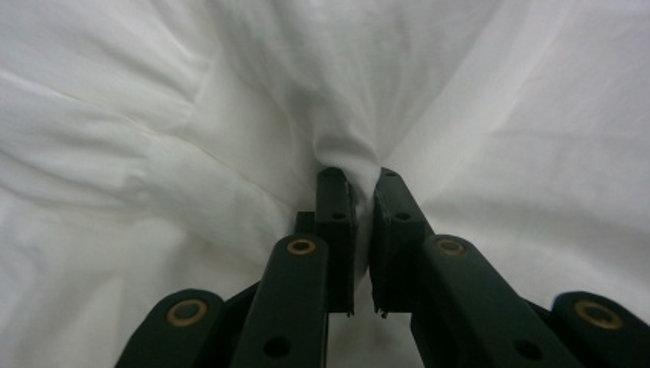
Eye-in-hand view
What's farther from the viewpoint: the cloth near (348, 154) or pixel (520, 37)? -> Pixel (520, 37)
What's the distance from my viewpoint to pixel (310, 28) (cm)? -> ~11.5 centimetres
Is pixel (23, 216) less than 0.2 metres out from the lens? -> Yes
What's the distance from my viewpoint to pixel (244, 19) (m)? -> ~0.117 metres
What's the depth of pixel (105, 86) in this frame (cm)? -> ~13.9 centimetres
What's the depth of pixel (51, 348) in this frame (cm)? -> ~13.0 centimetres
